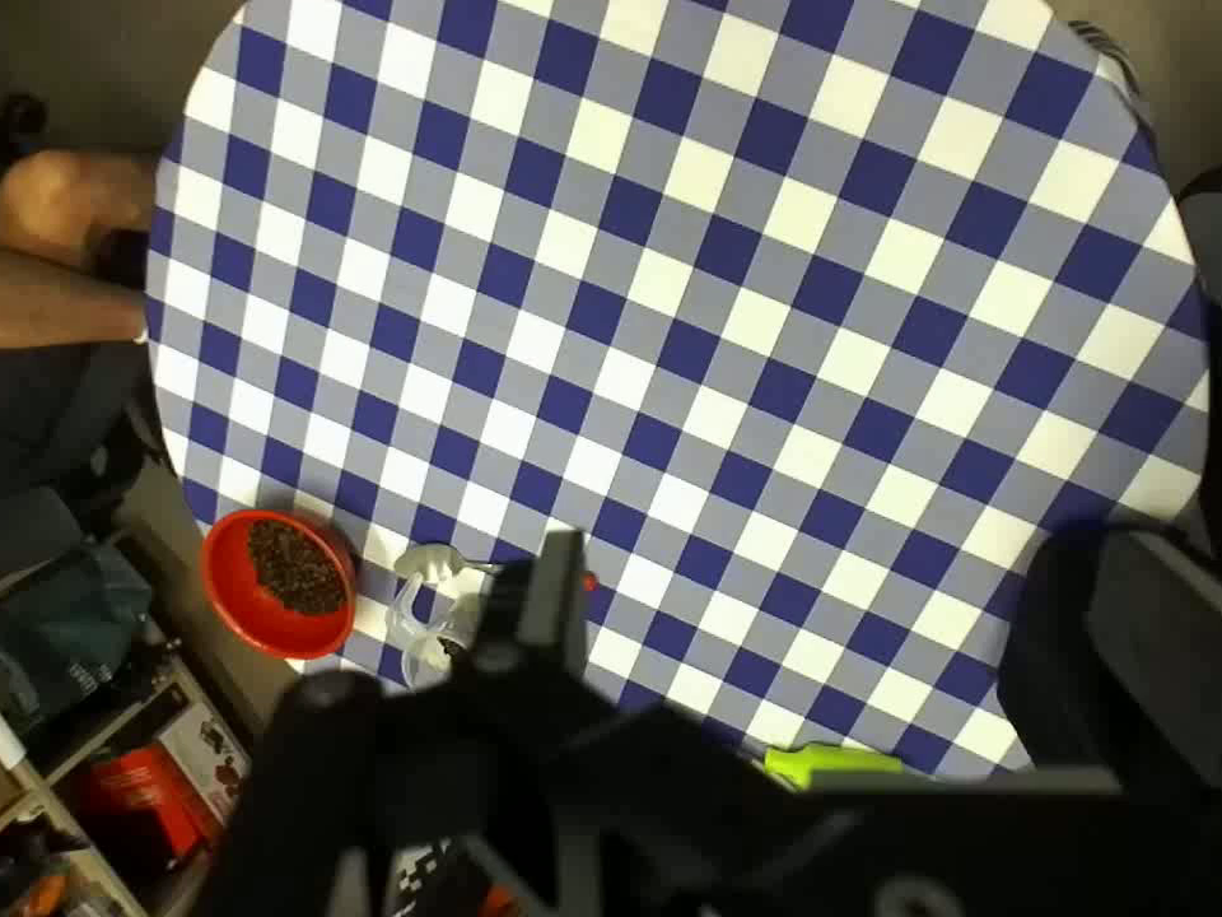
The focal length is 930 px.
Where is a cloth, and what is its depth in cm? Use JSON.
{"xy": [691, 278], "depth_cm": 72.3}
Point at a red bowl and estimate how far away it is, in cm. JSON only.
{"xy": [295, 634], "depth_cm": 94.4}
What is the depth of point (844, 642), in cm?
80.7
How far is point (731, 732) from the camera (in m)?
0.88
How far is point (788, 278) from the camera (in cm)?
70.2
